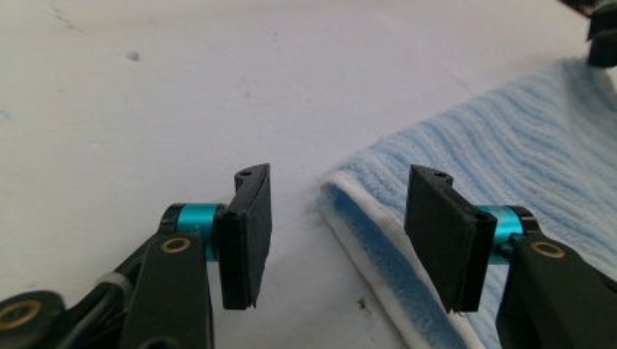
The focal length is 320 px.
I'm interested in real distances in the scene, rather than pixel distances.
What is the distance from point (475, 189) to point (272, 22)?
0.16 m

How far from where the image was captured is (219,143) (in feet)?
0.46

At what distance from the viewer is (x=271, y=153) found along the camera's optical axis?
0.469ft

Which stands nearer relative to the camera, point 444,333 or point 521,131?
point 444,333

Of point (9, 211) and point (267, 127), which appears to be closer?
point (9, 211)

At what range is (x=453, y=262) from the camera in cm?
7.6

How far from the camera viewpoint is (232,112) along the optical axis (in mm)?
152

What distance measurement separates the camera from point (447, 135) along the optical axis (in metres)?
0.18

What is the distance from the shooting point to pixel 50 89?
0.435 ft

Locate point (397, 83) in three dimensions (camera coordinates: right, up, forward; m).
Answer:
(0.057, 0.059, 0.203)

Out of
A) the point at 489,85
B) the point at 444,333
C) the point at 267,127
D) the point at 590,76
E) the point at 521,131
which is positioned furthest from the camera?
the point at 590,76

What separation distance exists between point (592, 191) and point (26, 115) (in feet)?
0.93

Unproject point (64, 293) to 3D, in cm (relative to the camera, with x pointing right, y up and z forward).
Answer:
(-7.2, -3.5, 9.2)

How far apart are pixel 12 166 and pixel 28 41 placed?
0.242 ft

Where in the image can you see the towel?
[466, 189]

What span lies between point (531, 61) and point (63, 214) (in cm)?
35.2

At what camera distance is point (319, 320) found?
4.15 inches

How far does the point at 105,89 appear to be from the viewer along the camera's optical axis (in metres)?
0.14
